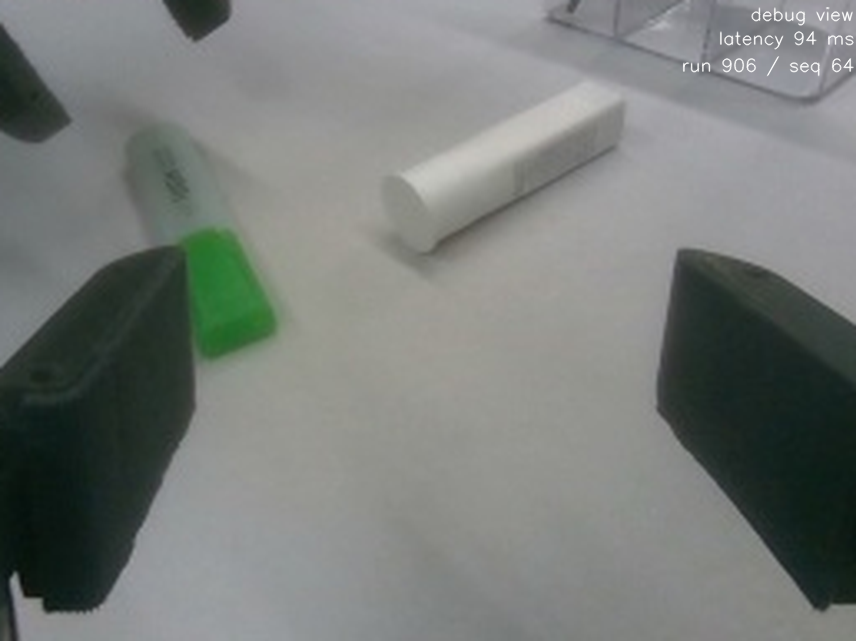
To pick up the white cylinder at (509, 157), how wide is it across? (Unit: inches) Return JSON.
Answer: {"answer_in": 1.0}
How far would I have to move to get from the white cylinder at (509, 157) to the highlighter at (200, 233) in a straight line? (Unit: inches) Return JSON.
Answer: {"answer_in": 4.0}
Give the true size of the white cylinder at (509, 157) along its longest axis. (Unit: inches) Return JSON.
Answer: {"answer_in": 3.6}
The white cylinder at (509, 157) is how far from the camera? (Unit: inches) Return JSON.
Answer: {"answer_in": 9.0}
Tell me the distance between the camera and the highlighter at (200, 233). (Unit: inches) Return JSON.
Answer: {"answer_in": 9.0}
